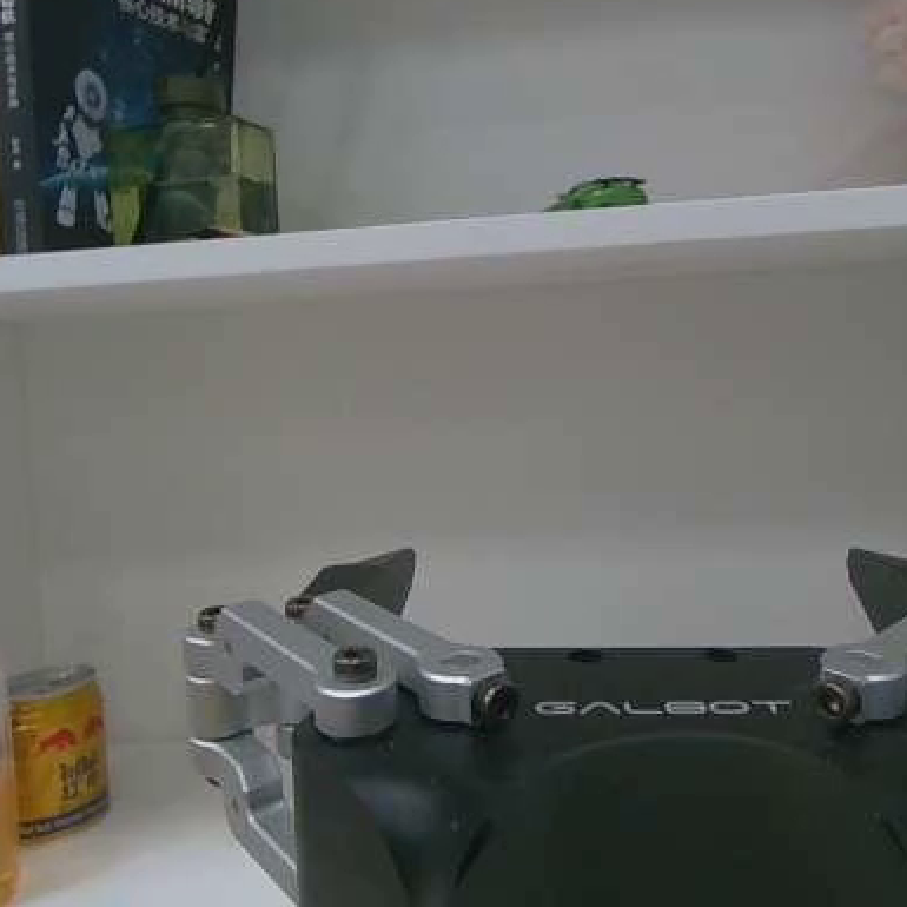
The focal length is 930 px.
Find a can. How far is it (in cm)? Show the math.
Position in the image: (55, 700)
Edge pixels: (53, 667), (66, 831)
Apparent size = sqrt((66 - 53)**2 + (831 - 667)**2) = 165 px
Real size ~ 9.8 cm
Depth = focal length * real size / apparent size = 930 * 9.8 / 165 = 55.2 cm
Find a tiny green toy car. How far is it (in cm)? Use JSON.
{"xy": [611, 189], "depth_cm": 47.2}
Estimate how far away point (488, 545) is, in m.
0.67
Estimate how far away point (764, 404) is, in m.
0.65
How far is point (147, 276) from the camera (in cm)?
44.6
